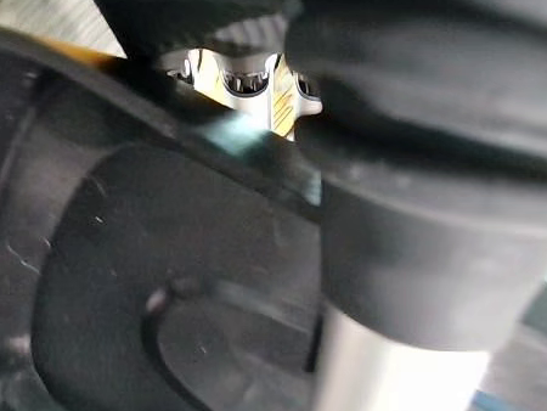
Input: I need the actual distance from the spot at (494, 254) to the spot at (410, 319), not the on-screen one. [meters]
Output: 0.020 m
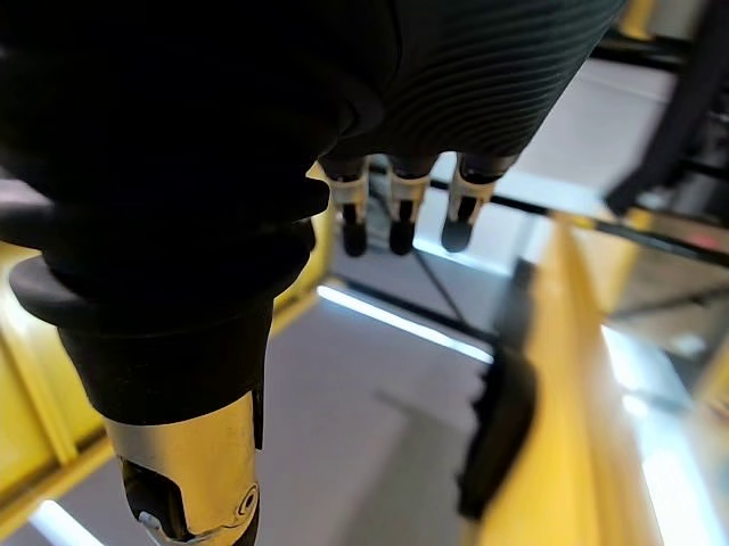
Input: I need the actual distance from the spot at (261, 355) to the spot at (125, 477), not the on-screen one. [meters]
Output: 0.038 m
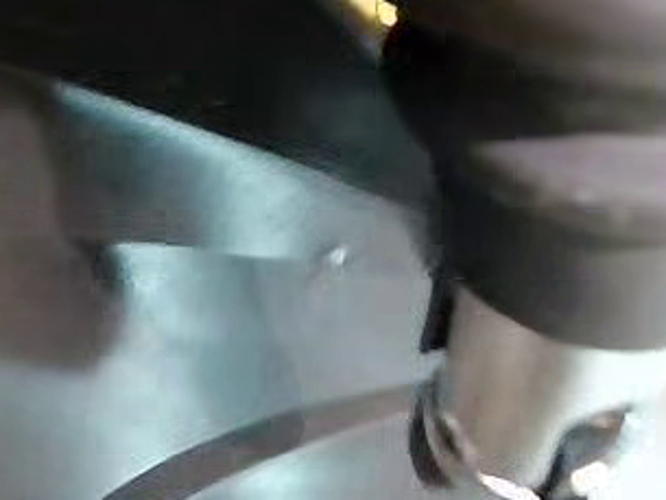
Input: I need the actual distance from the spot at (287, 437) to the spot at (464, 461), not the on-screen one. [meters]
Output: 0.033 m
